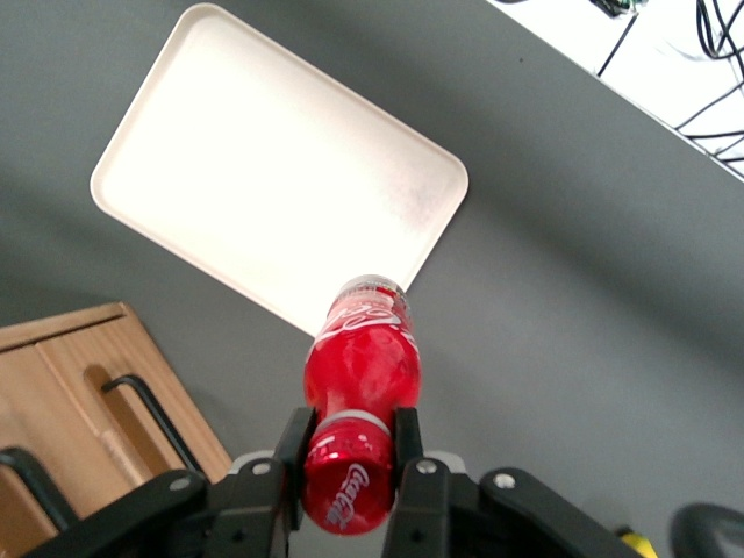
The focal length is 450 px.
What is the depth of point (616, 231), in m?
0.549
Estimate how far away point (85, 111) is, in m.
0.512
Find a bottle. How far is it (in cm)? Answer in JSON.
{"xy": [363, 369], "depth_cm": 16.1}
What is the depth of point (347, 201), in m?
0.531
